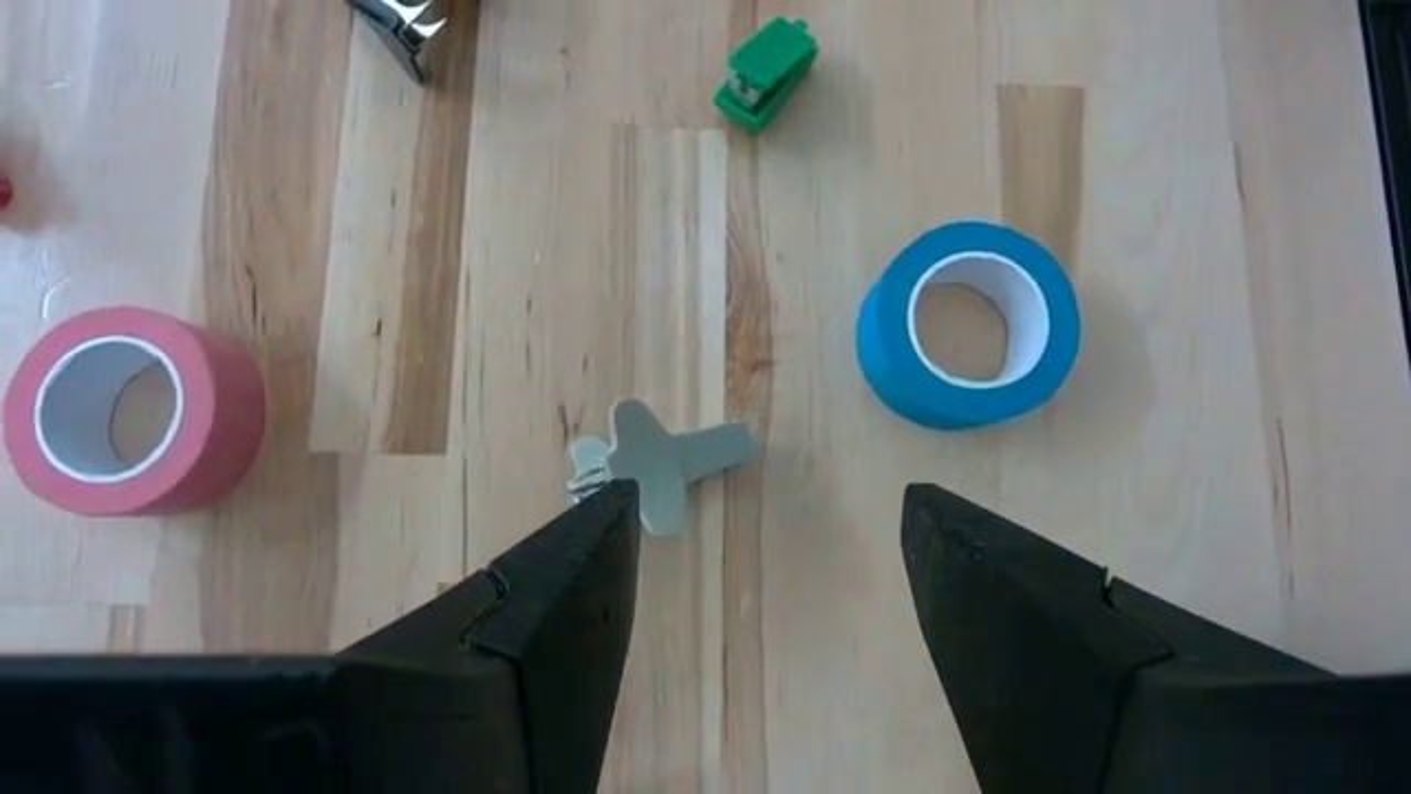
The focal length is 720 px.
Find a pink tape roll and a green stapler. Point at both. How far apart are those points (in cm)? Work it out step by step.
Pink tape roll: pixel (128, 413), depth ≈ 22.9 cm
Green stapler: pixel (768, 69), depth ≈ 22.8 cm
Offset across the image ≈ 23.4 cm
Depth offset = 22.9 - 22.8 = 0.1 cm
Distance = √(offset across the image² + depth offset²) = √(23.4² + 0.1²) = 23.4 cm
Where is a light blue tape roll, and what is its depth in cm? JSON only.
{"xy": [968, 325], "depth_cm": 23.7}
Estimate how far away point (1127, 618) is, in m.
0.065
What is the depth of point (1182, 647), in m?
0.060
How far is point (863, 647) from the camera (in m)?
0.222
